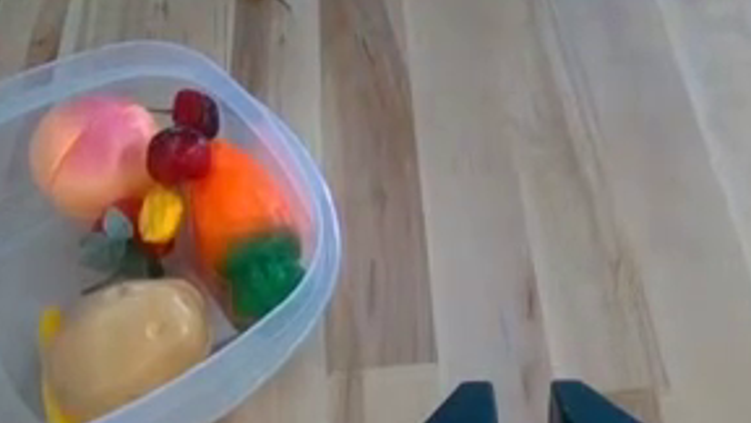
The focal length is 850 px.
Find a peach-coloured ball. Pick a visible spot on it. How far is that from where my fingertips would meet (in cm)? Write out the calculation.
Where the fingertips would meet: pixel (527, 417), depth ~ 10.9 cm
Peach-coloured ball: pixel (97, 129), depth ~ 33.4 cm
Forward = object depth - fingertip depth = 33.4 - 10.9 = 22.5 cm
Right of the fingertips ~ -14.8 cm
Down from the fingertips ~ -7.6 cm
Straight-line distance = sqrt(forward**2 + right**2 + down**2) = sqrt(22.5**2 + (-14.8)**2 + (-7.6)**2) = 28.0 cm
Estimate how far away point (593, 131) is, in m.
0.401
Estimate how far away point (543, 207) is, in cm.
37.4
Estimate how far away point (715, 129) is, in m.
0.403
